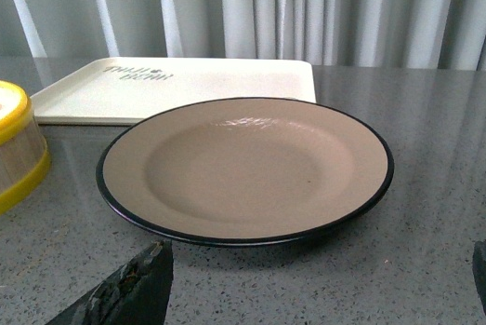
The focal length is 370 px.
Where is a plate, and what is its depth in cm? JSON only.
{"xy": [243, 169], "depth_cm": 32.6}
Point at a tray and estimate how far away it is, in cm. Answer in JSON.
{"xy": [182, 89], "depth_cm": 56.3}
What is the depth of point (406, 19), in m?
0.68
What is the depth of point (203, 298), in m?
0.23
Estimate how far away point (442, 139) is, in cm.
42.8
